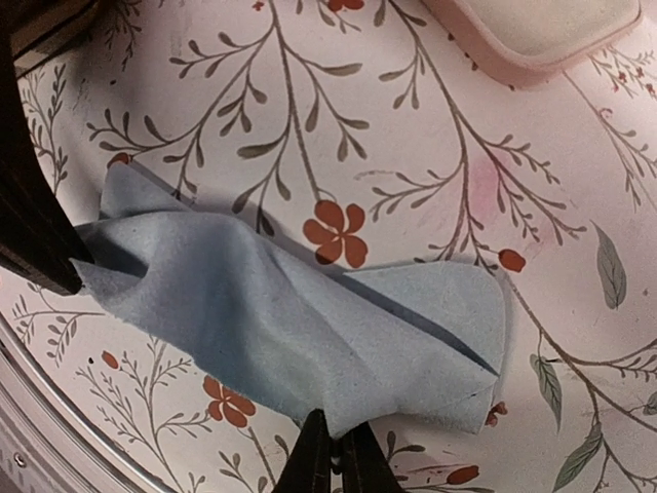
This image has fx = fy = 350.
Q: How far into the scene is the spot at pixel [265, 338], counting from the camera? In inches, please. Roughly is fine.
A: The spot at pixel [265, 338] sits about 3 inches away.
Q: how far between the spot at pixel [361, 394] and the spot at pixel [250, 471]
In inches, please. Roughly is fine.
A: About 2 inches apart.
Q: What's the depth to the spot at pixel [221, 256]? In inches, please. Roughly is fine.
A: Somewhere near 3 inches.
Q: Estimate how far from the lens the spot at pixel [361, 394] is. In inches, please. Roughly is fine.
A: 3 inches, roughly.
Q: Can you tell how far the spot at pixel [301, 230] is from the camera? In inches, please. Roughly is fine.
A: Roughly 4 inches.
Q: I'd like the distance from the camera to the spot at pixel [250, 471]. In inches, please. Roughly is fine.
A: Close to 4 inches.
Q: What's the depth of the spot at pixel [305, 407] in this frame? In inches, please. Roughly is fine.
A: 4 inches from the camera.
Q: Give me the range from the camera to the spot at pixel [532, 270]. In inches, please. Roughly is fine.
A: Roughly 3 inches from the viewpoint.
